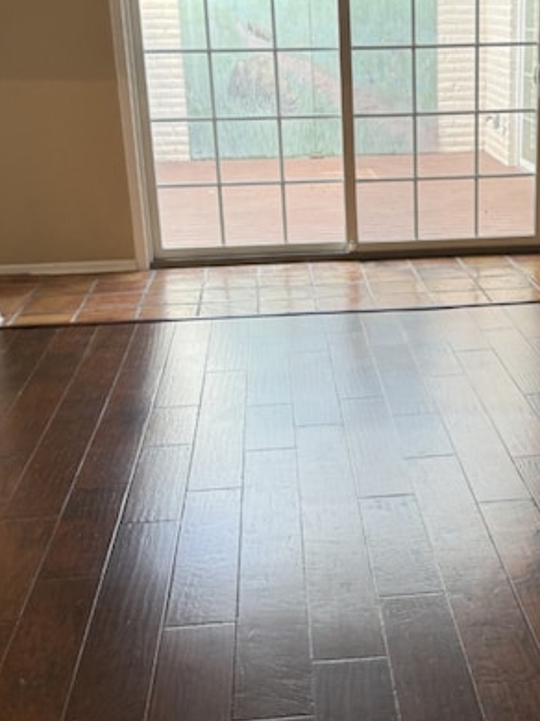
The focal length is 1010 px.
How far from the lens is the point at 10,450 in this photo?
372 cm

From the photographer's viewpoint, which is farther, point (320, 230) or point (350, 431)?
point (320, 230)

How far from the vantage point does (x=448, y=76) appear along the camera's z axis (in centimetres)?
579

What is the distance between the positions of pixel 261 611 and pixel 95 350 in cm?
236

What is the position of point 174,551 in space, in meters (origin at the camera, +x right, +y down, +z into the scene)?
(-0.26, 0.54, 2.94)

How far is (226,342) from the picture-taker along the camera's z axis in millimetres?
4720

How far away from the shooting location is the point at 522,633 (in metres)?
2.42

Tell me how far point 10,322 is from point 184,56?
1.85m

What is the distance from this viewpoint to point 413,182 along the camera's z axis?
6.01 m

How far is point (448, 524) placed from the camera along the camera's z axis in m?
2.96

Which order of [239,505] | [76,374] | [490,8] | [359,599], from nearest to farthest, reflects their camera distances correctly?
[359,599] < [239,505] < [76,374] < [490,8]

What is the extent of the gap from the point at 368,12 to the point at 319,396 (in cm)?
274

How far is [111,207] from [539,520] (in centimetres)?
375

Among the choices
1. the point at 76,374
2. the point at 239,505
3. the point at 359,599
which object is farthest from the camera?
the point at 76,374

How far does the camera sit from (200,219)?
6.14 meters

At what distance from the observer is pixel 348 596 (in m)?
2.64

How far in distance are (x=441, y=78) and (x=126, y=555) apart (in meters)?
3.88

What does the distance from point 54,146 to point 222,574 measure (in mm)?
3716

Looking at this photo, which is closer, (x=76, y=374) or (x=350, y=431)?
(x=350, y=431)

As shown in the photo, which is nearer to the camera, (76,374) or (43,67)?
(76,374)

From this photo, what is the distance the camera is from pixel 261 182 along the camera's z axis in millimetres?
6037

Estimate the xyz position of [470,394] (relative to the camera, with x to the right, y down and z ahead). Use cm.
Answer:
(79, 14, 391)

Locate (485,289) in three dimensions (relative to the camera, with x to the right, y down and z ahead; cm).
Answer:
(117, -39, 535)
